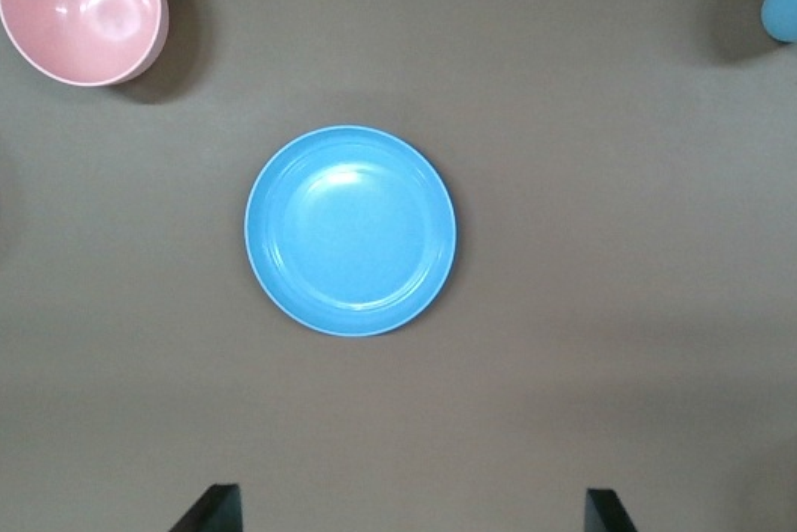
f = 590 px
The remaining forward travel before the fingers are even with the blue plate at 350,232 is 413 millimetres.
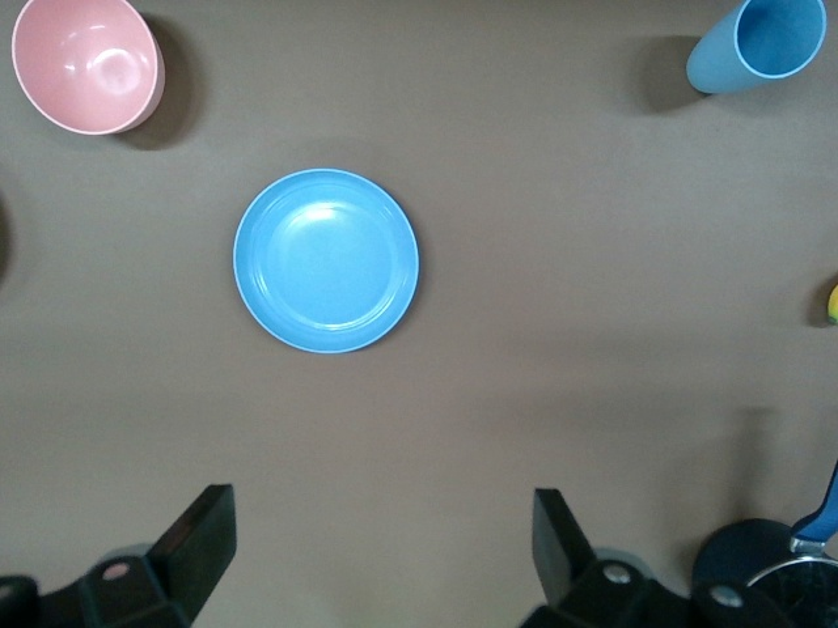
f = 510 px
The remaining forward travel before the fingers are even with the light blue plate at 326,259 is 409 millimetres.
